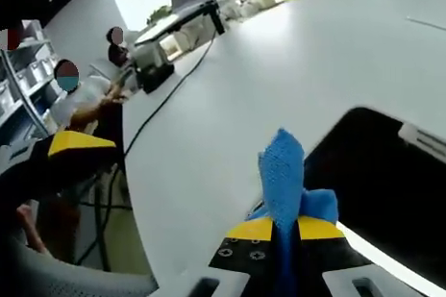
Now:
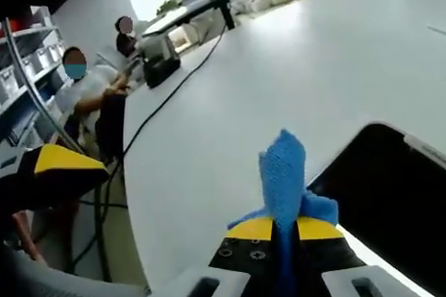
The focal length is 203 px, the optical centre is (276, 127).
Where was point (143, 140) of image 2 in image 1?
[142, 143]
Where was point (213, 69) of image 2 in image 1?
[207, 73]
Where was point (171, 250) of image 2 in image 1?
[175, 244]
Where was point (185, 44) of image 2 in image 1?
[176, 52]
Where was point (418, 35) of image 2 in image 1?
[403, 28]
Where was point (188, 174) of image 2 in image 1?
[188, 171]
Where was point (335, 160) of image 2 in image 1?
[327, 147]
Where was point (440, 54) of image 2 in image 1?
[425, 44]
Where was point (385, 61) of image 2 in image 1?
[371, 54]
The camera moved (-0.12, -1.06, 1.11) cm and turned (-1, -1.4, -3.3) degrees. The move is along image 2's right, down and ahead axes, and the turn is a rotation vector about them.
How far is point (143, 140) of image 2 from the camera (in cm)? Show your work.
Same point in image 1: (142, 143)
Lens distortion: too large to triangulate
Depth ~ 26.1 cm
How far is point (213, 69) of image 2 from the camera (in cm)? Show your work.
Same point in image 1: (207, 73)
Lens distortion: too large to triangulate
Depth ~ 35.4 cm
